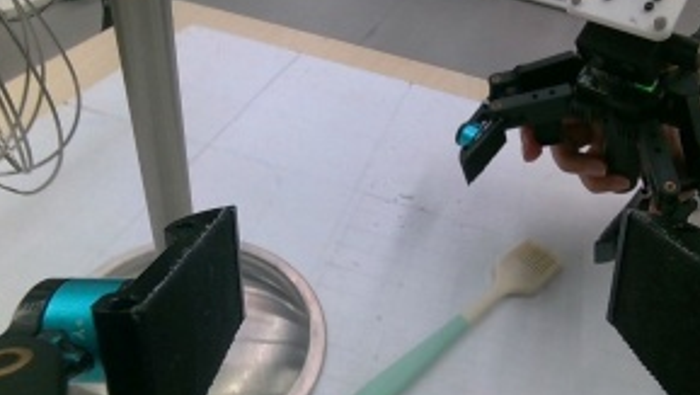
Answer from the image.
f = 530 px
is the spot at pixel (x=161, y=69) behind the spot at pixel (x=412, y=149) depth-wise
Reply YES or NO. NO.
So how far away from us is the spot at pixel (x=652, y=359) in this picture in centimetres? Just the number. 8.7
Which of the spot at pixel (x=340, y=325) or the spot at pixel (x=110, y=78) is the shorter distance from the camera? spot at pixel (x=340, y=325)
